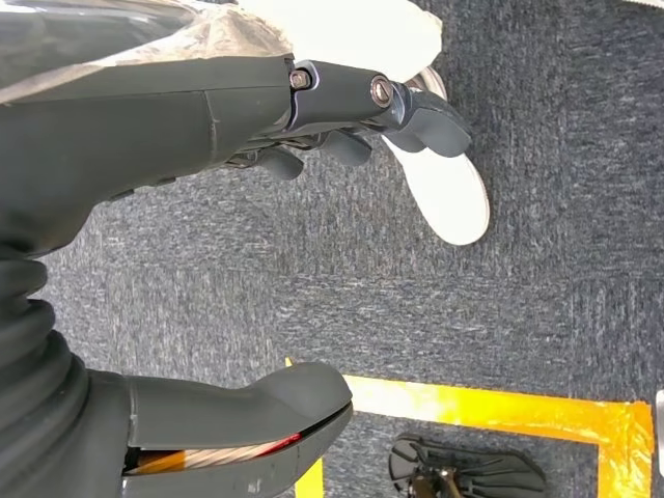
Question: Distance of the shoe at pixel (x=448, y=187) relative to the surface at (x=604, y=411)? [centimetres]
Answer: About 37.0 cm.

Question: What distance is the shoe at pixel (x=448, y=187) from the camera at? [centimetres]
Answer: About 62.5 cm.

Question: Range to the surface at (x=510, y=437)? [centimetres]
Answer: About 64.4 cm.

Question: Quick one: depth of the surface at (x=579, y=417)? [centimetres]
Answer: About 60.2 cm.

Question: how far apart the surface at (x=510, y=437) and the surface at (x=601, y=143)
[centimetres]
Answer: About 43.0 cm.

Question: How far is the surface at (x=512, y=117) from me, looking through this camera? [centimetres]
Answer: About 62.5 cm.

